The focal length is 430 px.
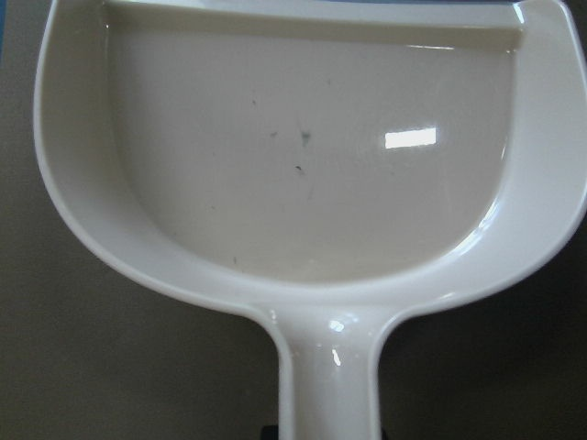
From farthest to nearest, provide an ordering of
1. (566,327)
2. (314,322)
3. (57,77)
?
(566,327), (57,77), (314,322)

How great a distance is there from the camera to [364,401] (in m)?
0.14

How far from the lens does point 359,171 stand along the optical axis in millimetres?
215

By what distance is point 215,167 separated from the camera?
21.2 cm

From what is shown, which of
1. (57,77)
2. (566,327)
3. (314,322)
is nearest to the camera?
(314,322)

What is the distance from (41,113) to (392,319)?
0.17 meters

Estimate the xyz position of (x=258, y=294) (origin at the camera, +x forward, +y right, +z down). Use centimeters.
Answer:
(19.2, -1.6, 3.2)

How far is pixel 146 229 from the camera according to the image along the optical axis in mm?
201

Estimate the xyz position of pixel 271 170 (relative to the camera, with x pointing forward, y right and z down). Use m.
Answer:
(0.212, -0.011, -0.026)

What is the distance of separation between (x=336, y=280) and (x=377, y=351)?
0.205 ft

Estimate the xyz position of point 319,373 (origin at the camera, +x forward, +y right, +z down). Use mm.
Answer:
(140, 8, 50)

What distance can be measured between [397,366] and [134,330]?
129 mm

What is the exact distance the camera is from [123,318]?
204mm

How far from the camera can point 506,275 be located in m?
0.18

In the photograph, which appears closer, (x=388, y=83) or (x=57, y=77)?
(x=57, y=77)

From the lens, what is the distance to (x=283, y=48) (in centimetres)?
21.9

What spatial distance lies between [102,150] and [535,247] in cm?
20.4

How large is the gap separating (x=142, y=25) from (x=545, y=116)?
20.8cm

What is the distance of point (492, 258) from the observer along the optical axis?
19.4cm

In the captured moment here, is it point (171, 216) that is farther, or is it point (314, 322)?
point (171, 216)

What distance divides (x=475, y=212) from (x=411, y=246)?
0.04 m

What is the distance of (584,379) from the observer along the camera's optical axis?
21.6 centimetres

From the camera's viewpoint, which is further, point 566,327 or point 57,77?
point 566,327
